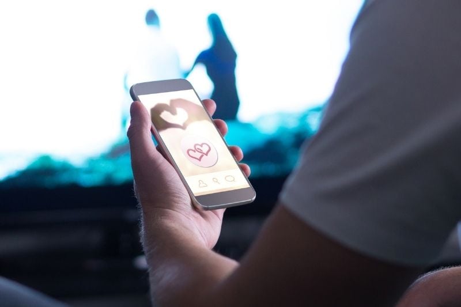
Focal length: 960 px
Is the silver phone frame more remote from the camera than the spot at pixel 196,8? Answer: No.
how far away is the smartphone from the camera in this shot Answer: 32.6 inches.
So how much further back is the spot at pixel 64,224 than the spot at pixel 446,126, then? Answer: 31.9 inches.
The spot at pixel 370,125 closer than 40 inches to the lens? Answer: Yes.
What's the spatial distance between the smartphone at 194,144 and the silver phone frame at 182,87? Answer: 3.6 inches.
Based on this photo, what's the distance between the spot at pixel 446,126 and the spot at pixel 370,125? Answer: 1.6 inches.
